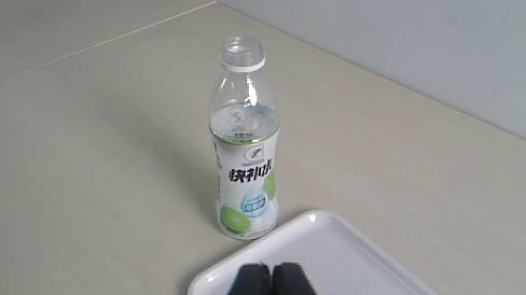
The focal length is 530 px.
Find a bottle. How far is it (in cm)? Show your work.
Pixel: (244, 120)
Edges: (212, 137), (276, 137)
Apparent size = 276 - 212 = 64 px
True size ~ 5.6 cm
Distance from the camera = focal length * true size / apparent size = 530 * 5.6 / 64 = 46.4 cm
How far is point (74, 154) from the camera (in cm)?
69.1
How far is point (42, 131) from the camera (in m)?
0.732
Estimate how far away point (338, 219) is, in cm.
58.1
